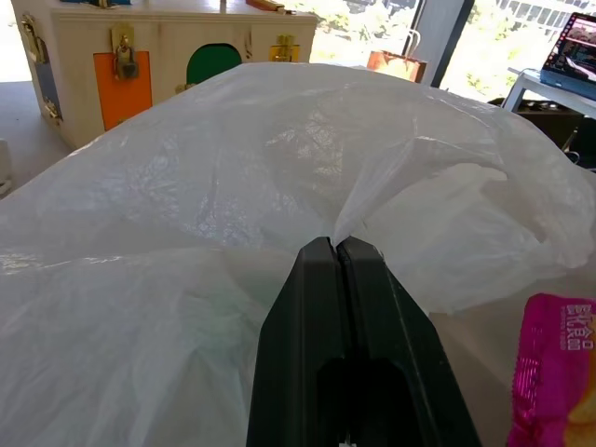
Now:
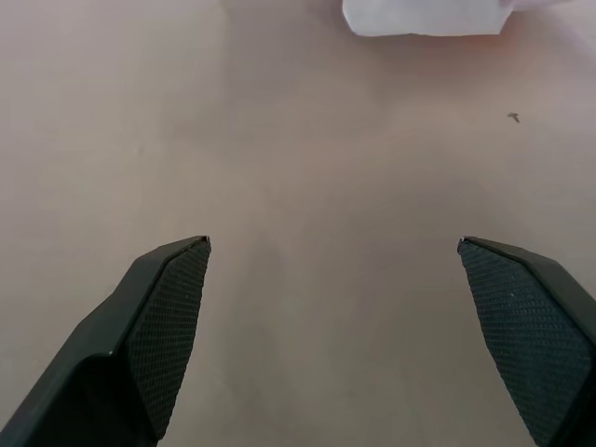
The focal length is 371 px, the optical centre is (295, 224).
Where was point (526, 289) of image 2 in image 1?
on the gripper
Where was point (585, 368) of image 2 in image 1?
on the gripper
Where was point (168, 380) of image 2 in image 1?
on the gripper
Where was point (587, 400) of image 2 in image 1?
on the gripper
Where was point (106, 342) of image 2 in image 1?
on the gripper
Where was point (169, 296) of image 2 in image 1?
on the gripper
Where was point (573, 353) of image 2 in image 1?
on the gripper
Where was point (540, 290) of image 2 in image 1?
on the gripper
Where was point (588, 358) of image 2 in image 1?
on the gripper
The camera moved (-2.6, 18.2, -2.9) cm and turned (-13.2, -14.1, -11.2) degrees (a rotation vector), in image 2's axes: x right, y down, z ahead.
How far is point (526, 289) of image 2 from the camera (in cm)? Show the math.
In image 1: it moves with the camera, so can't triangulate
Estimated depth: about 7.2 cm
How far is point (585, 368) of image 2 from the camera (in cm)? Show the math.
In image 1: it moves with the camera, so can't triangulate
Estimated depth: about 5.7 cm
